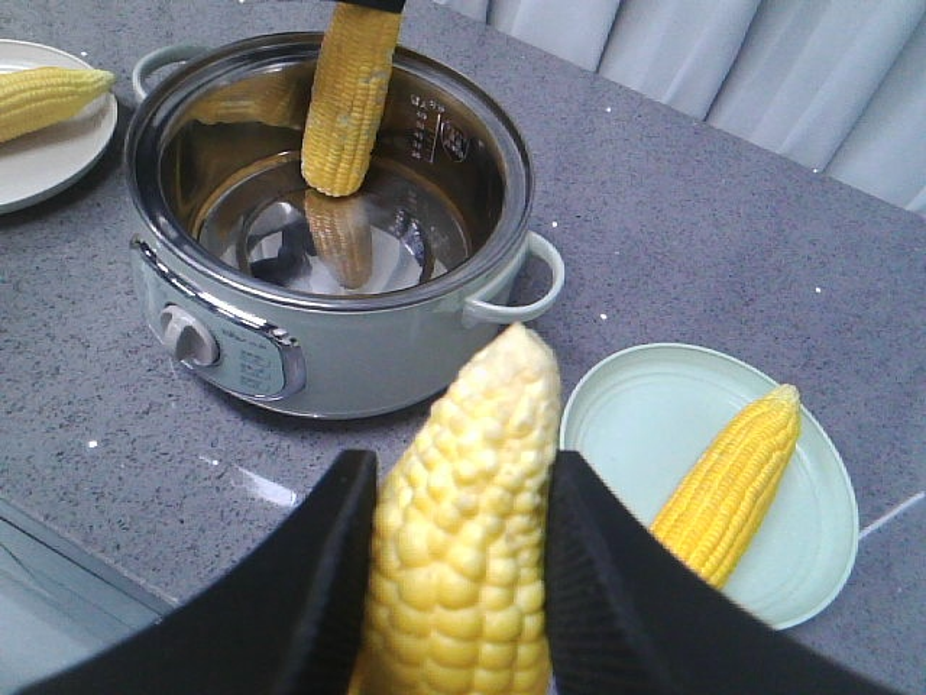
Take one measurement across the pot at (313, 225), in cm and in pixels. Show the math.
True size ≈ 22.3 cm
Opposite edges: (135, 237), (529, 211)
Apparent size = √((529 − 135)² + (237 − 211)²) = 395 px
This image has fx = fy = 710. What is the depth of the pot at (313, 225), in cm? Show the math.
Distance = focal length × true size / apparent size = 710 × 22.3 / 395 = 40.1 cm
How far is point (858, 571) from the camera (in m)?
0.468
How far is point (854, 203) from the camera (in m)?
0.700
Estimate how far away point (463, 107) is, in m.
0.483
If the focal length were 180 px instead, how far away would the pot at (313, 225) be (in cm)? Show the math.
Distance = focal length × true size / apparent size = 180 × 22.3 / 395 = 10.2 cm
